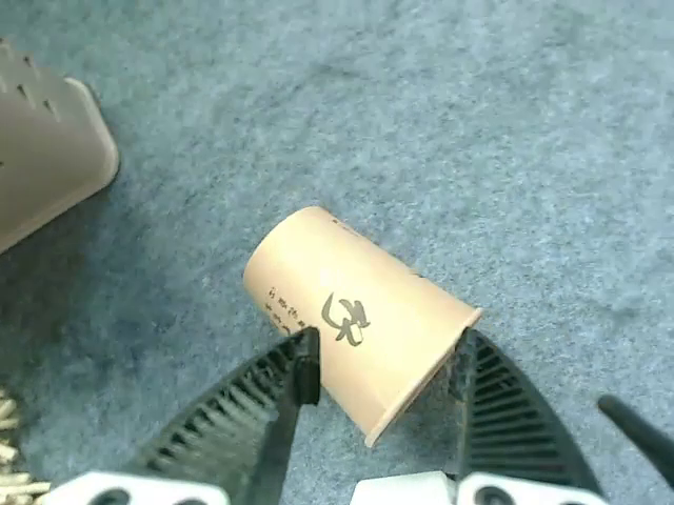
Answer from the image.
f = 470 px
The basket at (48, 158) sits 23.0 cm from the camera.
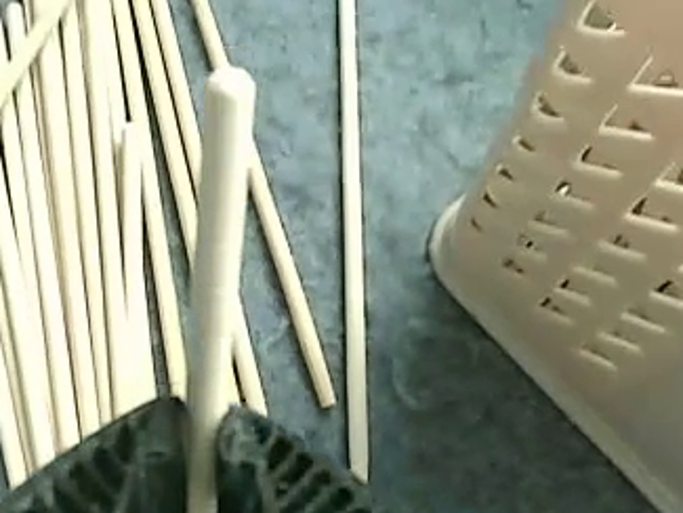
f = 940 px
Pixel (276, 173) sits 30.3 cm from the camera.
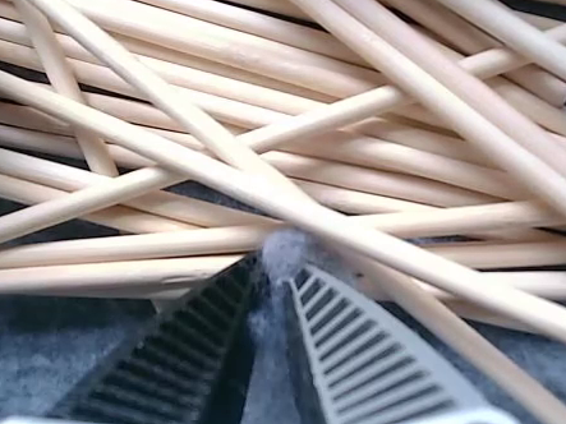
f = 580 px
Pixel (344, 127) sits 12.8 cm from the camera.
